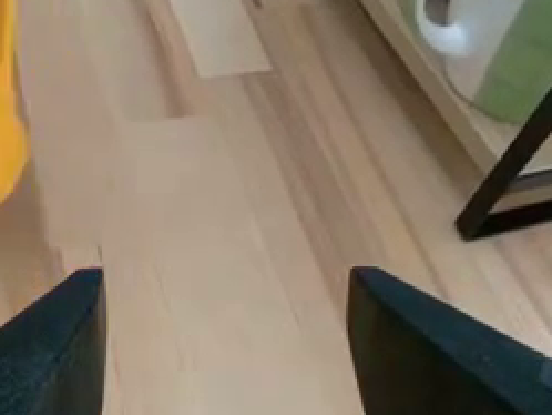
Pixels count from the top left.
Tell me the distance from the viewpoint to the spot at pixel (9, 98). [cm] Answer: 27cm.
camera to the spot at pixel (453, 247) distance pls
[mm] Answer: 345mm.
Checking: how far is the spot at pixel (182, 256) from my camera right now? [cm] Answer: 31cm.
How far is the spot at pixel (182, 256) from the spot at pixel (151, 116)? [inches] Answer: 3in.
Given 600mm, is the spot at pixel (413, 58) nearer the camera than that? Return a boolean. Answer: True
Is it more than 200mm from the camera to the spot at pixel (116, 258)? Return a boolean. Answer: True
